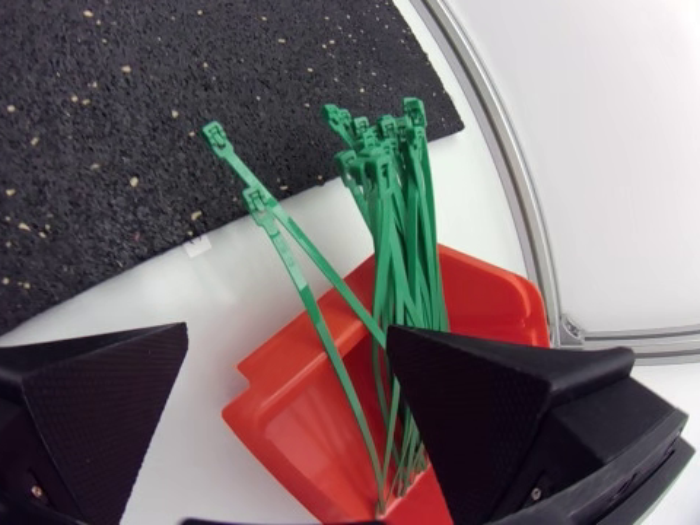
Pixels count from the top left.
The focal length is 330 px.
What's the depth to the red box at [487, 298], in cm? About 17.0 centimeters from the camera.
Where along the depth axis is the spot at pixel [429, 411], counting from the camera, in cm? 8.3 centimeters.
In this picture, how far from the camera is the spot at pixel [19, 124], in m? The depth is 0.094 meters.
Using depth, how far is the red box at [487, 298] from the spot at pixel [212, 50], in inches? It's about 8.7 inches.
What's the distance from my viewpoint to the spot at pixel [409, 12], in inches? It's 13.5 inches away.
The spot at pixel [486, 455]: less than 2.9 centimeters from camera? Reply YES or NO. NO.
